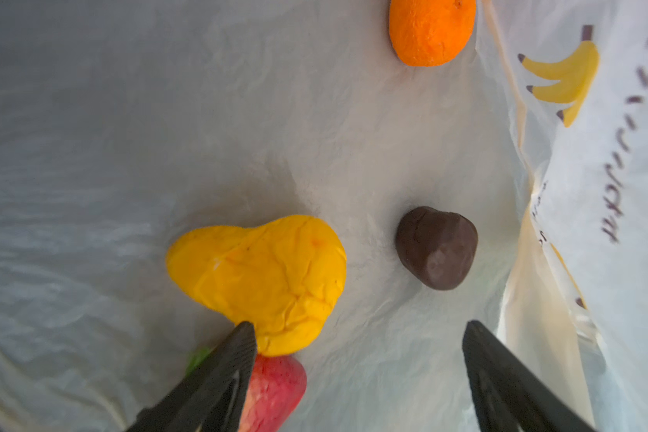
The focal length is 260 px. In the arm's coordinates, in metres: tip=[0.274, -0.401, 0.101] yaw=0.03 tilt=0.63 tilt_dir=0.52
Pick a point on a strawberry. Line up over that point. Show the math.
Strawberry: at (272, 393)
Going straight down, the gripper lands at: (324, 306)
Gap right in the image ≈ -0.020 m
Gap up in the image ≈ -0.050 m
Image right, in the arm's axes = (cos(yaw), sin(yaw)) = (cos(0.03), sin(0.03)) = (1.000, 0.030)
Image up, in the arm's axes = (-sin(yaw), cos(yaw)) = (-0.030, 1.000)
Move = gap right · image right + gap up · image up = -0.020 · (1.000, 0.030) + (-0.050) · (-0.030, 1.000) = (-0.018, -0.051) m
Target = tip + move = (0.274, -0.401) + (-0.018, -0.051) = (0.256, -0.452) m
Distance to move = √((-0.018)² + (-0.051)²) = 0.054 m
Lined up to begin with (within 0.02 m)? 0.054 ≥ 0.02, so no
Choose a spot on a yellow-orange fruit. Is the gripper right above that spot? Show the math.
Yellow-orange fruit: at (256, 281)
Going straight down, the gripper lands at: (324, 306)
Gap right in the image ≈ -0.025 m
Gap up in the image ≈ 0.013 m
Image right, in the arm's axes = (cos(yaw), sin(yaw)) = (cos(0.03), sin(0.03)) = (1.000, 0.030)
Image up, in the arm's axes = (-sin(yaw), cos(yaw)) = (-0.030, 1.000)
Move = gap right · image right + gap up · image up = -0.025 · (1.000, 0.030) + 0.013 · (-0.030, 1.000) = (-0.025, 0.012) m
Target = tip + move = (0.274, -0.401) + (-0.025, 0.012) = (0.249, -0.389) m
Distance to move = √((-0.025)² + 0.012²) = 0.028 m
Lined up (within 0.02 m)? 0.028 ≥ 0.02, so no
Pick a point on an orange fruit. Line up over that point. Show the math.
Orange fruit: at (431, 15)
Going straight down, the gripper lands at: (324, 306)
Gap right in the image ≈ 0.079 m
Gap up in the image ≈ 0.134 m
Image right, in the arm's axes = (cos(yaw), sin(yaw)) = (cos(0.03), sin(0.03)) = (1.000, 0.030)
Image up, in the arm's axes = (-sin(yaw), cos(yaw)) = (-0.030, 1.000)
Move = gap right · image right + gap up · image up = 0.079 · (1.000, 0.030) + 0.134 · (-0.030, 1.000) = (0.075, 0.136) m
Target = tip + move = (0.274, -0.401) + (0.075, 0.136) = (0.349, -0.265) m
Distance to move = √(0.075² + 0.136²) = 0.155 m
Lined up to begin with (within 0.02 m)? 0.155 ≥ 0.02, so no
